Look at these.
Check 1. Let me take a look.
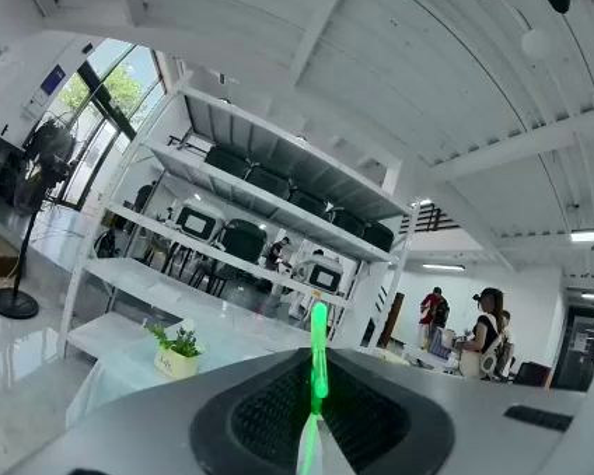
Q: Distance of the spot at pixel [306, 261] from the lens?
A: 1.55 metres.
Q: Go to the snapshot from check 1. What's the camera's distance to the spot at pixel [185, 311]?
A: 1.07 metres.
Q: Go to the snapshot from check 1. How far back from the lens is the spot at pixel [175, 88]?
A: 1.14 metres.
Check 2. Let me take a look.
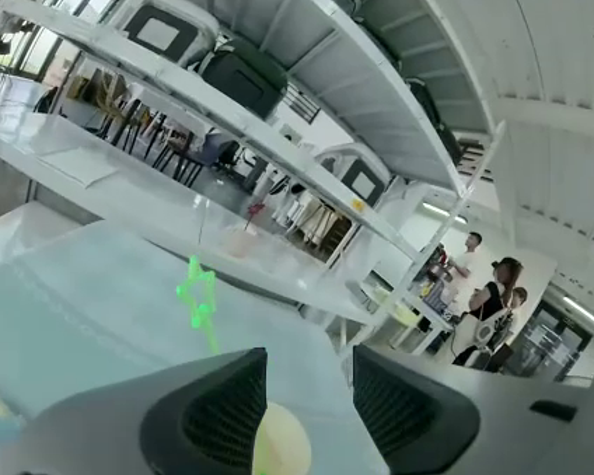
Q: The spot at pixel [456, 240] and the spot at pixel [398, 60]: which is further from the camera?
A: The spot at pixel [456, 240].
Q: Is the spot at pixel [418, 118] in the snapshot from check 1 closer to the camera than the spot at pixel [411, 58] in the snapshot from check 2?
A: No.
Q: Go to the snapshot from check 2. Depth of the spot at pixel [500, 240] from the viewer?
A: 3.20 metres.
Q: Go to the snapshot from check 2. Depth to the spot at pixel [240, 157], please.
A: 5.32 metres.
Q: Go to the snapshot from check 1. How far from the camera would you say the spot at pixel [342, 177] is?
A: 1.57 metres.
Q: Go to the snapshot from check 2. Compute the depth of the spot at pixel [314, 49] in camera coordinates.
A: 0.67 metres.
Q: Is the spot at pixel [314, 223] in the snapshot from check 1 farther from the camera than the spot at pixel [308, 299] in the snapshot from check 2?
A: Yes.
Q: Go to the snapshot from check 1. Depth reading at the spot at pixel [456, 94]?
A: 1.36 metres.
